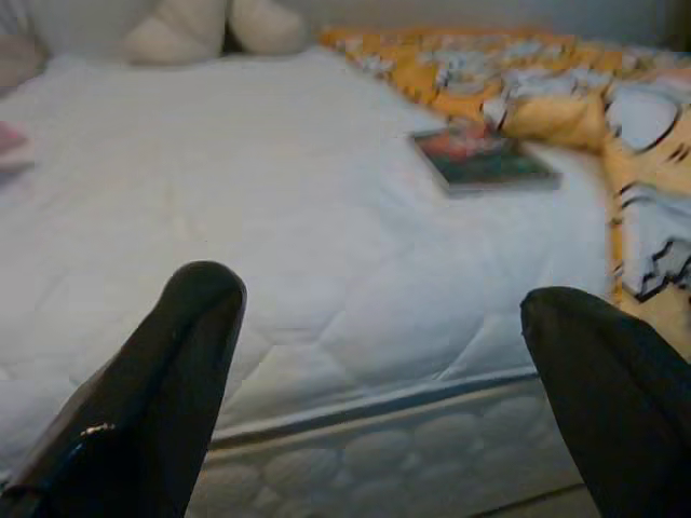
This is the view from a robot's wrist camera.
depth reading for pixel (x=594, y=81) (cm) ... 92.0
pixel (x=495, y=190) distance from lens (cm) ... 52.1
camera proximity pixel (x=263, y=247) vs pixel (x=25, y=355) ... pixel (x=25, y=355)
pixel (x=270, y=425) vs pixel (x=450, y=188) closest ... pixel (x=270, y=425)
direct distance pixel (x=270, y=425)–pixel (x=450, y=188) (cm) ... 32.6
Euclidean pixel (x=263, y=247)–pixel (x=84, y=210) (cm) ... 22.5
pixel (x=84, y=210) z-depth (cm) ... 49.4
